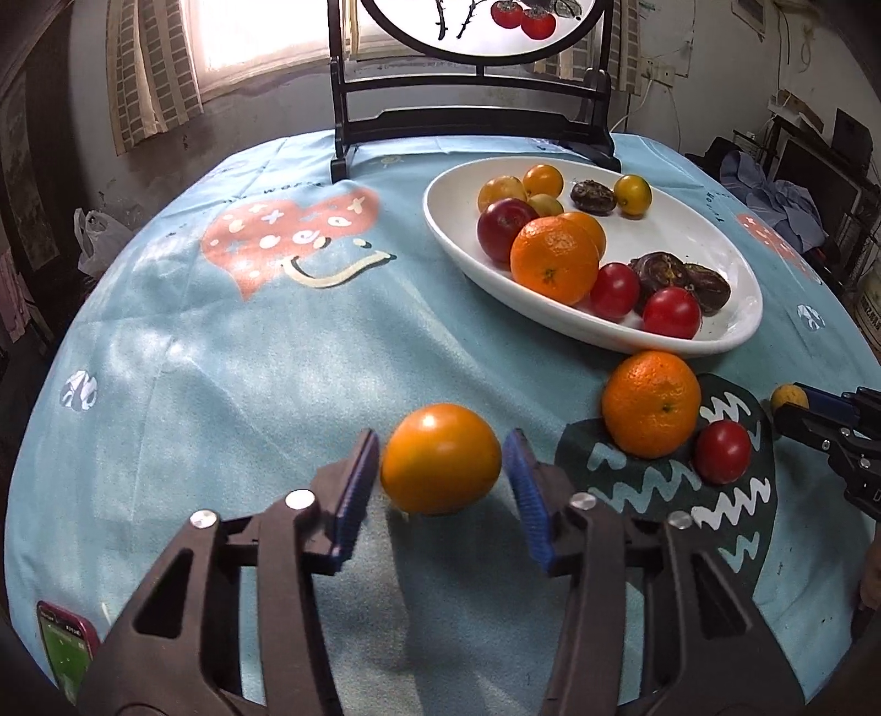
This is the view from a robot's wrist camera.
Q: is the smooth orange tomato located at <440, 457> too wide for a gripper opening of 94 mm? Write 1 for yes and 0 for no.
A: 0
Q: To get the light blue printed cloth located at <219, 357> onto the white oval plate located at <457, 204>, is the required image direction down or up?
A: Up.
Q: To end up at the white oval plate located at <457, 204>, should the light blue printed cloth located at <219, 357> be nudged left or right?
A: Right.
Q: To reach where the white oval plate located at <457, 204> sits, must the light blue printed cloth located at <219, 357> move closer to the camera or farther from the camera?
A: Farther.
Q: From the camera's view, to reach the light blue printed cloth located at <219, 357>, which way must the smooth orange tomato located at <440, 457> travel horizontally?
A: Left.
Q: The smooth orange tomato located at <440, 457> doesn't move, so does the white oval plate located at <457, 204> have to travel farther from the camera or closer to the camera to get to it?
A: Closer.
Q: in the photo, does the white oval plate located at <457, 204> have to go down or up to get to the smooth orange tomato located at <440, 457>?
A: Down.
